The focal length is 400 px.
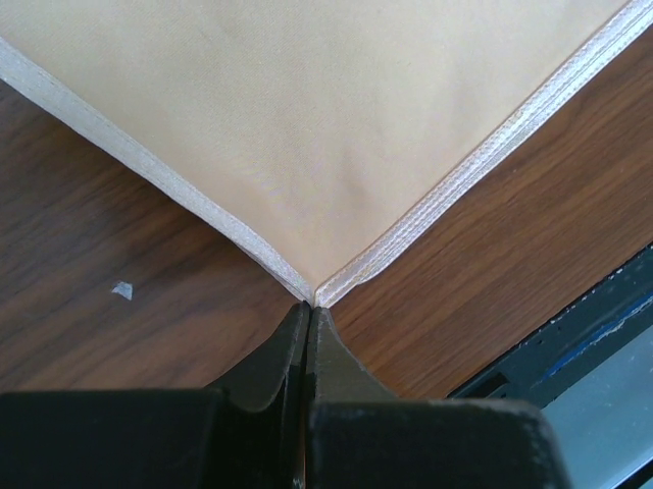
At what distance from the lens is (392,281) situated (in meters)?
0.204

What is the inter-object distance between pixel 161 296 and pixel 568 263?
251mm

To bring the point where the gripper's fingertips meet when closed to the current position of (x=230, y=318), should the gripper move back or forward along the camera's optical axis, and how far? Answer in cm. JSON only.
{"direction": "forward", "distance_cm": 2.7}

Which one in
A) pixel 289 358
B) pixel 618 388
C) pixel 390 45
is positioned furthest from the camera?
pixel 618 388

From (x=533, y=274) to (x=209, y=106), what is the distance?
219 millimetres

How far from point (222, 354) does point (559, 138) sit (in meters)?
0.198

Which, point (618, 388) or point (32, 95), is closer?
point (32, 95)

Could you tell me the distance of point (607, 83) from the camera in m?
0.196

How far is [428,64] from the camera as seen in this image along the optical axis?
0.152 m

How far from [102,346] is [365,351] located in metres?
0.130

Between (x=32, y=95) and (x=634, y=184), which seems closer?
(x=32, y=95)

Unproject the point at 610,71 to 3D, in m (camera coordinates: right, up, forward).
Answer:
(0.136, 0.087, 0.193)

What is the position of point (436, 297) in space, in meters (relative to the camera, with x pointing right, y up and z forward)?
(0.058, -0.028, 0.225)

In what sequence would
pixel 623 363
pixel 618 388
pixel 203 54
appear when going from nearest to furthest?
pixel 203 54 → pixel 623 363 → pixel 618 388

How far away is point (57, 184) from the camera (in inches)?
4.86

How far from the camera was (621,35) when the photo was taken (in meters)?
0.182

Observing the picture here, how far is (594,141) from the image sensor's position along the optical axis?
0.701ft

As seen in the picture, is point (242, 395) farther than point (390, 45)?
No

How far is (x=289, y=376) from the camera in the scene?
8.2 cm

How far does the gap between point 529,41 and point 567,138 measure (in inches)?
2.48

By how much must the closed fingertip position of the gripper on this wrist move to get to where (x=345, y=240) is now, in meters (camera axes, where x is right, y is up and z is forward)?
(0.014, 0.027, 0.029)

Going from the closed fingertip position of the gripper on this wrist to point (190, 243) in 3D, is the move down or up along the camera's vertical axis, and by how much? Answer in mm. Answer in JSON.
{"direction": "up", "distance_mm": 26}

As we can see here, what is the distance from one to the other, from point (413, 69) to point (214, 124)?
7.8 centimetres

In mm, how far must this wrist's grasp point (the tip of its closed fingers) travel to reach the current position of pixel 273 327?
47

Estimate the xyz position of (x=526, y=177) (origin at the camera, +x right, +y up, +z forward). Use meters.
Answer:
(0.101, 0.037, 0.207)

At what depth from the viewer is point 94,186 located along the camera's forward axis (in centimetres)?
12.8

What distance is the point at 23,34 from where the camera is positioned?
0.103 meters
